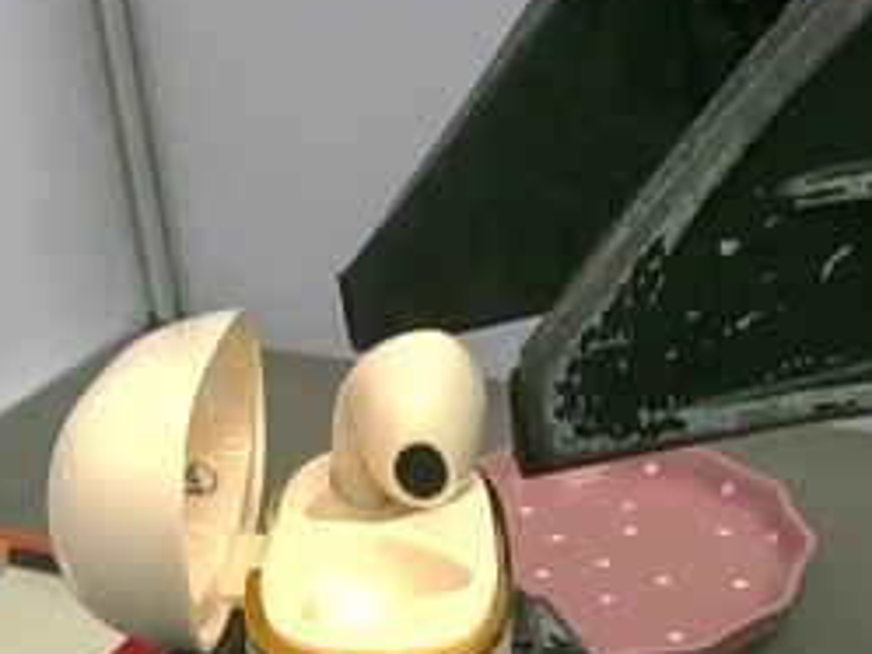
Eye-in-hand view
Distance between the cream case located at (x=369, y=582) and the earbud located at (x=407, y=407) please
Close to 0.021 meters.

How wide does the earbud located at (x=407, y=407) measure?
0.015 meters

